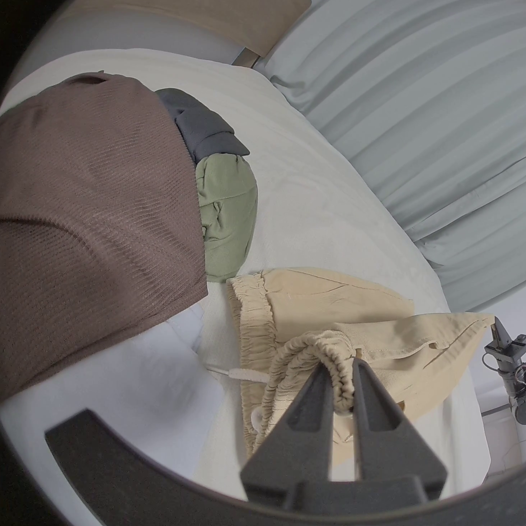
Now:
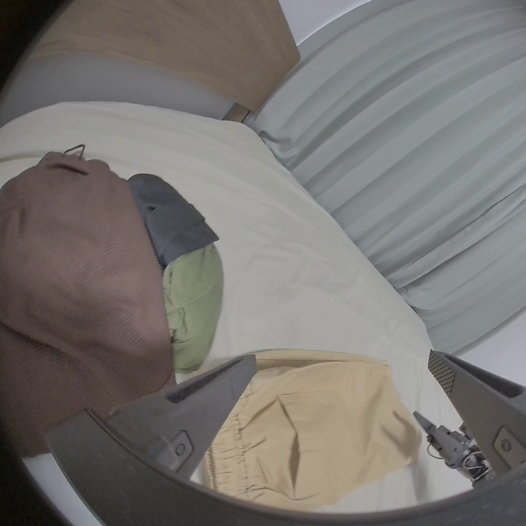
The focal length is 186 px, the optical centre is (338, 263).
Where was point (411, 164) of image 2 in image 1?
[433, 110]
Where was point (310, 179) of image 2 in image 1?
[325, 124]
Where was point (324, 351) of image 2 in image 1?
[359, 278]
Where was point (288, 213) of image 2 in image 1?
[309, 150]
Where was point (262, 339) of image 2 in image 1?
[299, 256]
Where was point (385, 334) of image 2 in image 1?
[408, 277]
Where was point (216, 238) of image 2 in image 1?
[247, 151]
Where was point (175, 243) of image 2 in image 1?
[207, 141]
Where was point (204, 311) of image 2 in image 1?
[241, 212]
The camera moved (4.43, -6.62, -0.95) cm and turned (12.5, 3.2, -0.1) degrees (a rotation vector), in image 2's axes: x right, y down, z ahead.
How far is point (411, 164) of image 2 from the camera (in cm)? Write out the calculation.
Match in image 1: (433, 110)
Lens distortion: too large to triangulate
Depth ≈ 94.2 cm
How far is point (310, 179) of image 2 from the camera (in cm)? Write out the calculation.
Match in image 1: (325, 124)
Lens distortion: too large to triangulate
Depth ≈ 101.6 cm
